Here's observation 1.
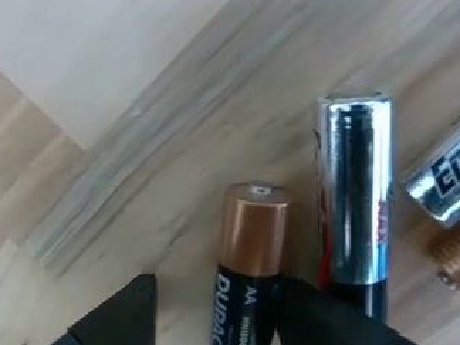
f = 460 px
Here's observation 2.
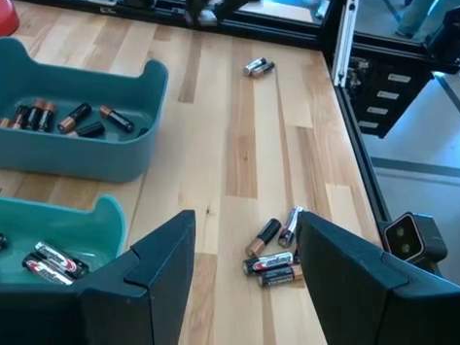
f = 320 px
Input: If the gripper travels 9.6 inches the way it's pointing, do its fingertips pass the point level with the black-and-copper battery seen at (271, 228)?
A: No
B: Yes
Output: B
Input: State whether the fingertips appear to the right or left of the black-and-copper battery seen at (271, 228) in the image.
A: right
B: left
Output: B
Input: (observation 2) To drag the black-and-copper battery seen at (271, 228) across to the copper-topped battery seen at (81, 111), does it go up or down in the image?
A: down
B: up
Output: B
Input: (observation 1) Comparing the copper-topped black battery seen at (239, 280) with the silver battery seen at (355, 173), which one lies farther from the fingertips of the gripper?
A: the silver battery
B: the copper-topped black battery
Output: A
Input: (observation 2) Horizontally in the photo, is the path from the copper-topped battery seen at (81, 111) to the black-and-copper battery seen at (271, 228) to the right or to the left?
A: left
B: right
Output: B
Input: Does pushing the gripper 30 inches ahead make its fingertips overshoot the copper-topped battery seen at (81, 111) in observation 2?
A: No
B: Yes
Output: B
